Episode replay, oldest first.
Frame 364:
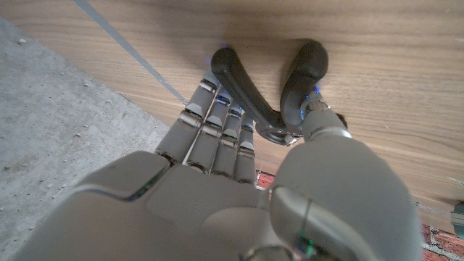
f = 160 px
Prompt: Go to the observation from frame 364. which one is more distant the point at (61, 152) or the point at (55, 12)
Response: The point at (61, 152)

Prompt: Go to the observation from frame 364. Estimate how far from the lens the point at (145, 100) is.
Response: Around 34.5 centimeters

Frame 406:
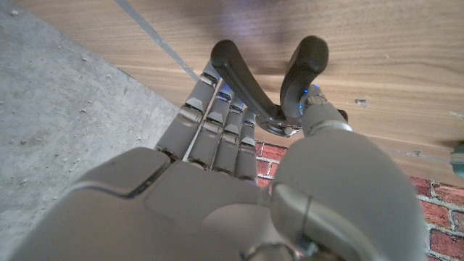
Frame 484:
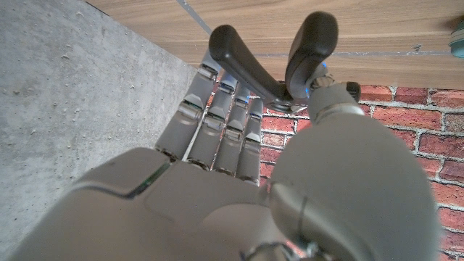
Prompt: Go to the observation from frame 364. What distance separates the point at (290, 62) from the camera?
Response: Around 12.1 centimeters

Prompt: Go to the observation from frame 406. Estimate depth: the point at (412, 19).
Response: Around 11.1 centimeters

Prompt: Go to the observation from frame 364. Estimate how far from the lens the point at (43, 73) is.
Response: Around 27.1 centimeters

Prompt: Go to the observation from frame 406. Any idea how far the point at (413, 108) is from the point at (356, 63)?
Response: Around 11.7 centimeters

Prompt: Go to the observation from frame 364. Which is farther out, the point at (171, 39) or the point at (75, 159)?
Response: The point at (75, 159)

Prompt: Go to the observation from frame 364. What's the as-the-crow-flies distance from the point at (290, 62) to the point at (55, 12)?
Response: Around 24.3 centimeters

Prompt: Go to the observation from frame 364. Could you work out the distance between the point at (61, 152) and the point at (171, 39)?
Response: Around 35.0 centimeters

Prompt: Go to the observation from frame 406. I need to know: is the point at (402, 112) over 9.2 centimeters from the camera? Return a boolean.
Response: True

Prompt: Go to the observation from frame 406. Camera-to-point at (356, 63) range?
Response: Around 16.0 centimeters

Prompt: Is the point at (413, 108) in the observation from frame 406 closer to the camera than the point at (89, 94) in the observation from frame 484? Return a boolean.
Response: True

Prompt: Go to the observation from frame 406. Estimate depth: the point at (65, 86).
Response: Around 30.7 centimeters

